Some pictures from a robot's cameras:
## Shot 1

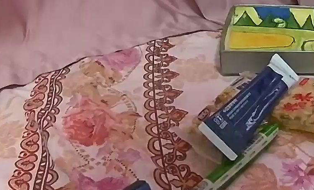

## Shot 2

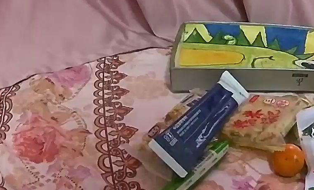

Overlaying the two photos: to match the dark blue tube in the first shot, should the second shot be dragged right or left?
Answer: Right
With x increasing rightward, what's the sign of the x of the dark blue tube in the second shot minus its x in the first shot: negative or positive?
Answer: Negative
